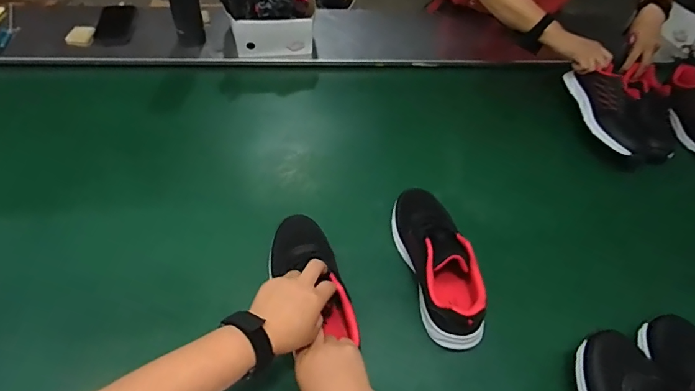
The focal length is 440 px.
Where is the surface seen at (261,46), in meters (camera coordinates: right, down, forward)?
(-0.194, -0.334, 0.995)

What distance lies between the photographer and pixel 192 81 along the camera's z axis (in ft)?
3.16

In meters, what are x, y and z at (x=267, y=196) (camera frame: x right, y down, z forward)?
(-0.145, 0.002, 0.798)

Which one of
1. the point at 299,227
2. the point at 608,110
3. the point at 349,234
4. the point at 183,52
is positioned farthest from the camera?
the point at 183,52

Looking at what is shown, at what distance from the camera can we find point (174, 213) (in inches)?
30.27

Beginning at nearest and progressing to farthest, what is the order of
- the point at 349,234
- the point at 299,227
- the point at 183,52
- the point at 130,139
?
the point at 299,227 < the point at 349,234 < the point at 130,139 < the point at 183,52

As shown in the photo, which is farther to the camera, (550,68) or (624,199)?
(550,68)

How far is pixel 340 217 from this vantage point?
758 mm

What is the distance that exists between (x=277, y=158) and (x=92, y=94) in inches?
15.90

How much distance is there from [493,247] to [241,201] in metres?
0.44

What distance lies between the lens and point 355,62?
3.438 feet

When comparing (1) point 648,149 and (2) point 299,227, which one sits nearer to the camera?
(2) point 299,227

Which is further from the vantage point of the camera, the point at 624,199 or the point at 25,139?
the point at 624,199

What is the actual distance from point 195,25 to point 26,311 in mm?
681

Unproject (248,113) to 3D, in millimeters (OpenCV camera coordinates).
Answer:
(-208, -171, 925)

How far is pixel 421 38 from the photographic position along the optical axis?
1.11 metres

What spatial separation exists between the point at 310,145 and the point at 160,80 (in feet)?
1.21

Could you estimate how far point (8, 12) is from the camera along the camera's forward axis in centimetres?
105.0

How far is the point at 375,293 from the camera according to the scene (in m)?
0.64

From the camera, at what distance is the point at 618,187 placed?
35.30 inches

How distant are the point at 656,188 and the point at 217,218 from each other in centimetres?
85.7

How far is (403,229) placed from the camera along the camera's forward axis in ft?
2.24

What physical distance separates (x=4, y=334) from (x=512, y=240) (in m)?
0.75
